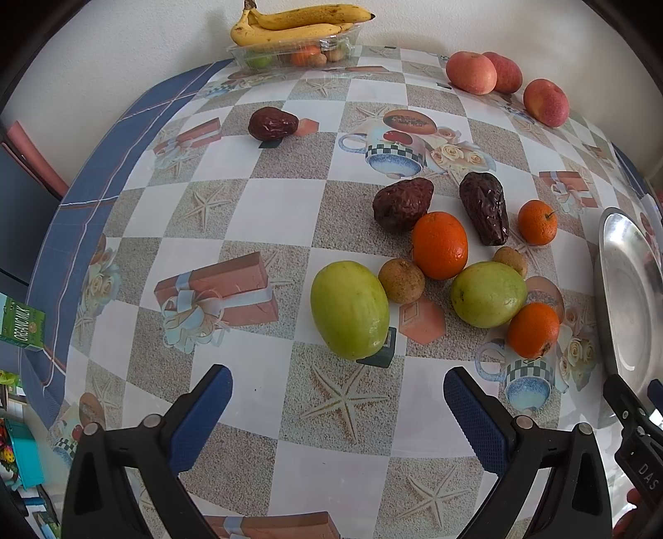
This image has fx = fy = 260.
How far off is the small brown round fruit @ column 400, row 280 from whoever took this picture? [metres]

0.133

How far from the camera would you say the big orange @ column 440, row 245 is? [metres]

0.126

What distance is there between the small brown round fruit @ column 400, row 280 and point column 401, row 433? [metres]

0.088

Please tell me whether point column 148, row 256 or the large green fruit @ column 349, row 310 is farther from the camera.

point column 148, row 256

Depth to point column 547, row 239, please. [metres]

0.140

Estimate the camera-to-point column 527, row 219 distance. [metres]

0.146

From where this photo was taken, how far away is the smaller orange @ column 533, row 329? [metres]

0.113

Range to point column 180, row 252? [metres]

0.170

